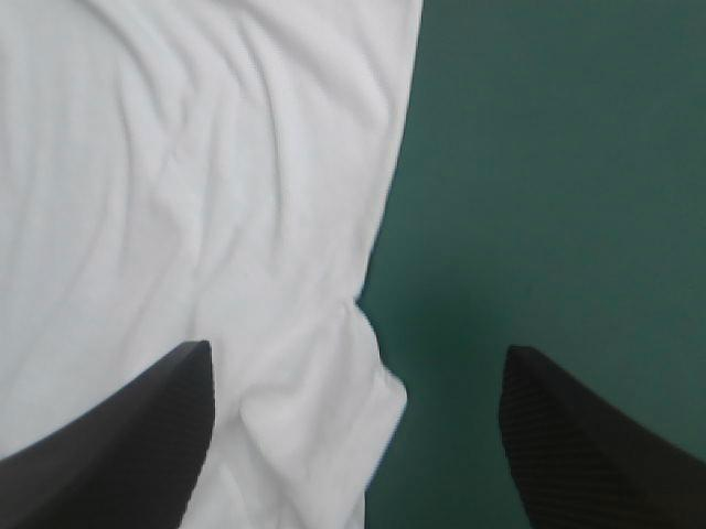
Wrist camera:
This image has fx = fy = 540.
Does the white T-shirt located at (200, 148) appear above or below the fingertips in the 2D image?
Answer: above
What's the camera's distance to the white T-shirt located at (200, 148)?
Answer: 37.3 cm
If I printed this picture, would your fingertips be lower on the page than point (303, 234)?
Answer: yes
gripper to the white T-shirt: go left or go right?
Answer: left
